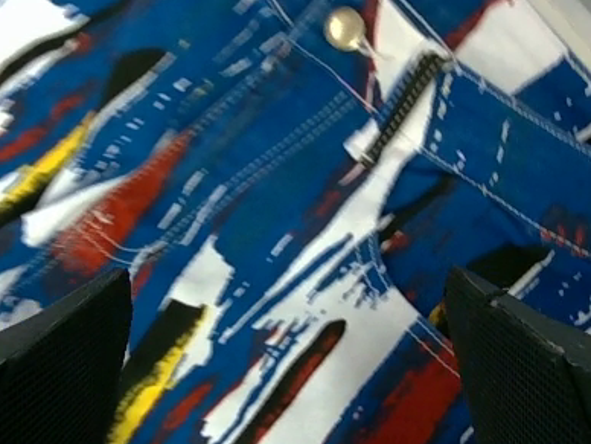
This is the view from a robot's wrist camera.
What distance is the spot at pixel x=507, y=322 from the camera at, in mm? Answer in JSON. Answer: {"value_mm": 107}
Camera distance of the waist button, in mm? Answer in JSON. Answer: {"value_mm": 250}
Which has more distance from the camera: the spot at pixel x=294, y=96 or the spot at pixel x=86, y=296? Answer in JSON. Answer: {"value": "spot at pixel x=294, y=96"}
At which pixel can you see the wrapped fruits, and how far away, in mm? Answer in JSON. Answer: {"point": null, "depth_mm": null}
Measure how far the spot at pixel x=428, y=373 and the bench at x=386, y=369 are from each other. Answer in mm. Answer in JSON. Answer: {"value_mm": null}
